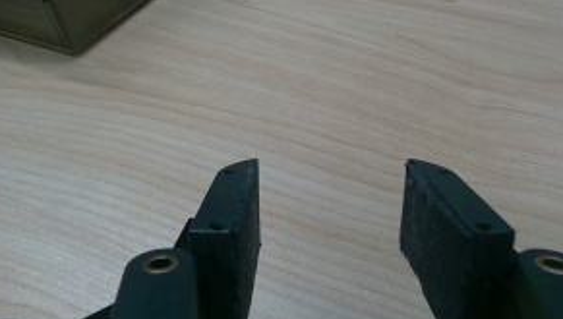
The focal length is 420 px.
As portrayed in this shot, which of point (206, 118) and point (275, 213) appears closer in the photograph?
point (275, 213)

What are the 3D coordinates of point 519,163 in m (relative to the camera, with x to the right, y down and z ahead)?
(0.105, 0.002, 0.181)

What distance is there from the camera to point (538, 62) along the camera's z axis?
230mm

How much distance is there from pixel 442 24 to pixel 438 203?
8.27 inches

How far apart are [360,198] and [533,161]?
0.08m

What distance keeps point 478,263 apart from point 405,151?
0.12m

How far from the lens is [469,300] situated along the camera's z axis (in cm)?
7.2

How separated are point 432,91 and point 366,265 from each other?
10.8cm

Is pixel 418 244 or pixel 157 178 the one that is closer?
pixel 418 244

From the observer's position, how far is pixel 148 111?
20.9 centimetres

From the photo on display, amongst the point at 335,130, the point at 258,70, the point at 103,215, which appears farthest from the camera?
the point at 258,70

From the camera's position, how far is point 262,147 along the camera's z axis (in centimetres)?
19.1

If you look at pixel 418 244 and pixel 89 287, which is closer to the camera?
pixel 418 244

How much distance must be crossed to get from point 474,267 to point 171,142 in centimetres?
15.2

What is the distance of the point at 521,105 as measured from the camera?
0.678 ft

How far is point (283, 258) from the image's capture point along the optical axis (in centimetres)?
15.4

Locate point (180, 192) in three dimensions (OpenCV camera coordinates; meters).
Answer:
(-0.041, 0.014, 0.175)

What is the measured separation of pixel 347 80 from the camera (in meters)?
0.22

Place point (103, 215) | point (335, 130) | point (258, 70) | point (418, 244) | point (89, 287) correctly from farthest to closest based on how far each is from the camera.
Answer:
1. point (258, 70)
2. point (335, 130)
3. point (103, 215)
4. point (89, 287)
5. point (418, 244)

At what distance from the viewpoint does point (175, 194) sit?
0.17 m

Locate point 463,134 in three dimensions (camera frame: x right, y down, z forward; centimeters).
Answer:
(8.5, -1.2, 19.4)

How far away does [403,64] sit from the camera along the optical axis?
230 millimetres

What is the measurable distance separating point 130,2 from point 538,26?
0.833 feet
